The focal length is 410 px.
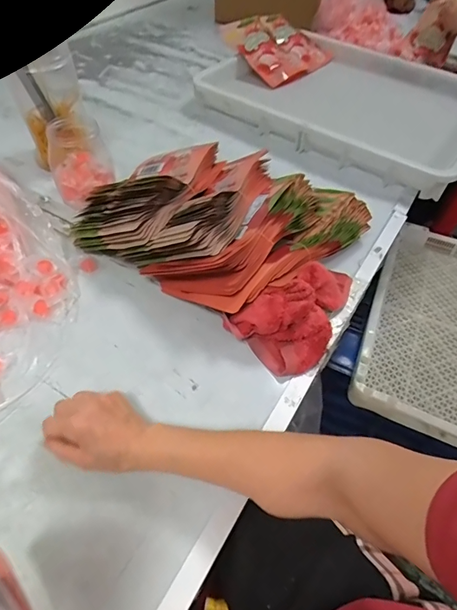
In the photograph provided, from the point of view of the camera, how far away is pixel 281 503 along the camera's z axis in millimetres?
374

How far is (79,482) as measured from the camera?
436 mm

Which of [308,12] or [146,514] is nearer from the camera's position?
[146,514]

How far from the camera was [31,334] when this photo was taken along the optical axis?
556 millimetres

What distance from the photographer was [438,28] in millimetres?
1055

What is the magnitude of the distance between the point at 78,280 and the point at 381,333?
588 millimetres

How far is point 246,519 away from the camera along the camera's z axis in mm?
481

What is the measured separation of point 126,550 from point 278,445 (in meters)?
0.189

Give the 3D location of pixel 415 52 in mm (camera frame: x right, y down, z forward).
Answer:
(507, -686, 1108)

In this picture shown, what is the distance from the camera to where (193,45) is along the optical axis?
119.0 cm

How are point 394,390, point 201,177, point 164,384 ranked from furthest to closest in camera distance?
point 394,390, point 201,177, point 164,384

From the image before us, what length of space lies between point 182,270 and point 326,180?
452 mm

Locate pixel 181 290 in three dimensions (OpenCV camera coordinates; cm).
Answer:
(-6.9, -2.1, 59.2)

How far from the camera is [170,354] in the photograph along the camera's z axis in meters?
0.550

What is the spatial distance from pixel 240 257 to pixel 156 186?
184 mm

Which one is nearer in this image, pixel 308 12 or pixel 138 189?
pixel 138 189

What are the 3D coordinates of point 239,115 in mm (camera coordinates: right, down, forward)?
(25, -428, 923)

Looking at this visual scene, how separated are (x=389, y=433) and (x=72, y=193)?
0.790 meters

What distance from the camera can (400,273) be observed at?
944mm

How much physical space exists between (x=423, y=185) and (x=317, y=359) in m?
0.440

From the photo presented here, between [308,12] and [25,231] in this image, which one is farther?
[308,12]

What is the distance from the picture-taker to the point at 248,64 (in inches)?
39.66

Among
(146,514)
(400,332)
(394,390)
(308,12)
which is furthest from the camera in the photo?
(308,12)
